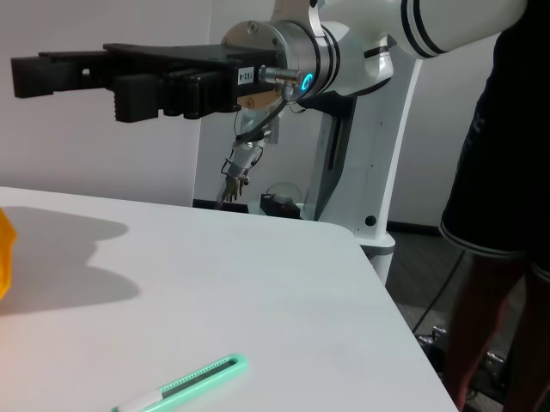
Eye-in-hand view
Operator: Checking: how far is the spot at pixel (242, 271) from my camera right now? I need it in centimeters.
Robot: 50.7 cm
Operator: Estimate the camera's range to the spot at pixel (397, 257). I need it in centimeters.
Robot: 272.2 cm
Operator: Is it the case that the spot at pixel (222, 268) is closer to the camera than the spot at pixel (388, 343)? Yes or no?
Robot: no
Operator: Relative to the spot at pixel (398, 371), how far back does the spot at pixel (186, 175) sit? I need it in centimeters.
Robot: 30.0 cm
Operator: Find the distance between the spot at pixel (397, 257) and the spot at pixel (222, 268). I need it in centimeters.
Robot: 233.3 cm
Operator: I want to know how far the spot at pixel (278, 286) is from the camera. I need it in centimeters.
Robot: 48.8 cm
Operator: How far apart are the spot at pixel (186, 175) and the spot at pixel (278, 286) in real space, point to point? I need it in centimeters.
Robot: 26.2 cm
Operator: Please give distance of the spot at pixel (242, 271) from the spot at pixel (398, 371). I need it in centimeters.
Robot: 17.8 cm
